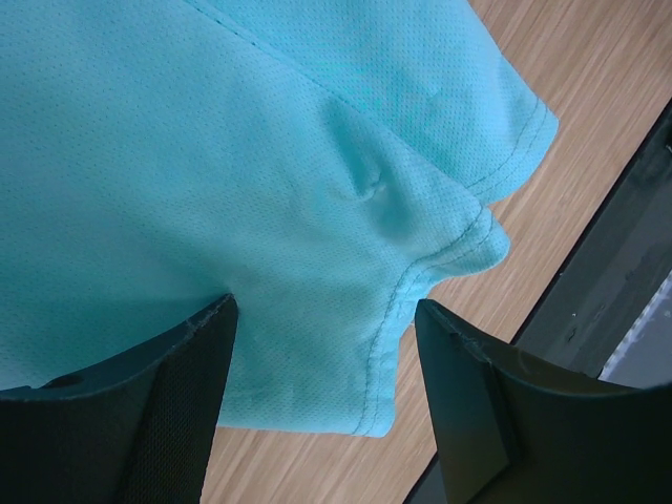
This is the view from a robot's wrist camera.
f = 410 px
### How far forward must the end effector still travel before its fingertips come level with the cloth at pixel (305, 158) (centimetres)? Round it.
3

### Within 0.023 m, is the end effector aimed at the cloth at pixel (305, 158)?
No.

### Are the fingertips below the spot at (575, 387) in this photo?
No.

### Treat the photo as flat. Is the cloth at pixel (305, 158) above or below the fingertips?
Above.

